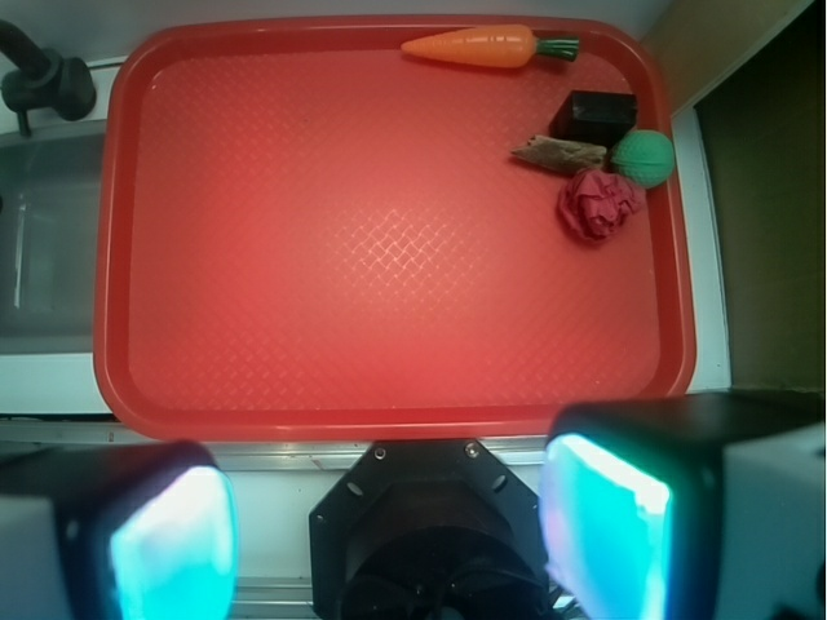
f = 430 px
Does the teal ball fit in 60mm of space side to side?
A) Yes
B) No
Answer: A) Yes
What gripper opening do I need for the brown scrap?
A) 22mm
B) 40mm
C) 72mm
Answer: A) 22mm
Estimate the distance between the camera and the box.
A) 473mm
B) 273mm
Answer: B) 273mm
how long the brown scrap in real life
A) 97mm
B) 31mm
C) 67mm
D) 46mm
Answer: C) 67mm
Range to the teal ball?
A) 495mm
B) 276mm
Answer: B) 276mm
